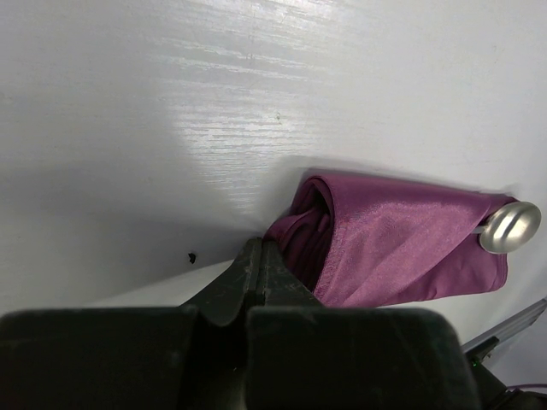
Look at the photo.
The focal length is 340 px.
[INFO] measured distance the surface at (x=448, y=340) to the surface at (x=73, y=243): 4.3 inches
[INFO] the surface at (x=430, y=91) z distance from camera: 6.0 inches
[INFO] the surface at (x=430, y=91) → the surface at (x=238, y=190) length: 4.0 inches
